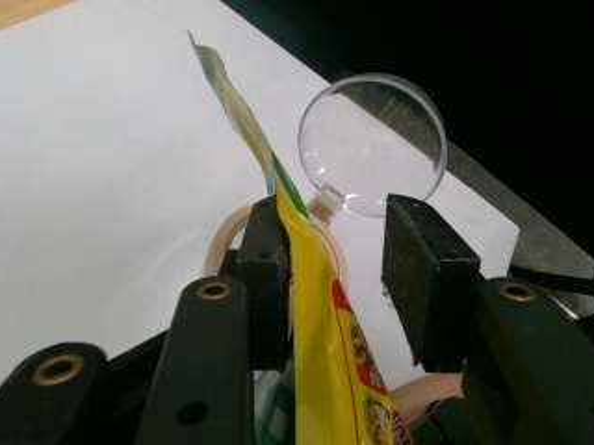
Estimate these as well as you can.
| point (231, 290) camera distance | 7.3 centimetres |
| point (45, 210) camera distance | 28.4 centimetres |
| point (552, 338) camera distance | 6.1 centimetres |
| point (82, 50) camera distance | 36.2 centimetres |
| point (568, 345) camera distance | 6.0 centimetres |
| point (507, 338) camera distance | 6.2 centimetres |
